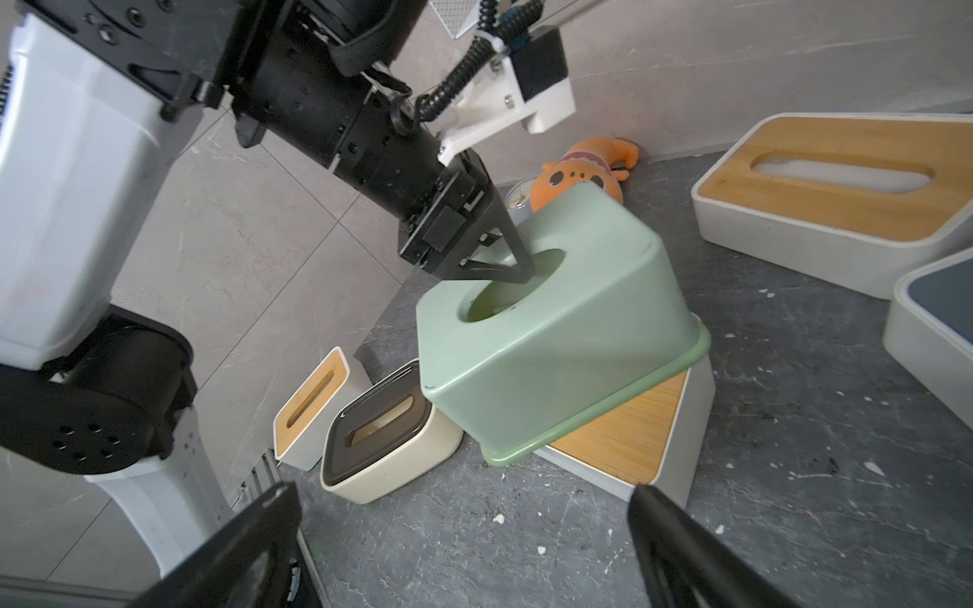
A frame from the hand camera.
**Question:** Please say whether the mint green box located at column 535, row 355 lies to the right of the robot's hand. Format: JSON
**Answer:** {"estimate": true}

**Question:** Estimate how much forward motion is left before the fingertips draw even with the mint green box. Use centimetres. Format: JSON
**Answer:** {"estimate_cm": 10.3}

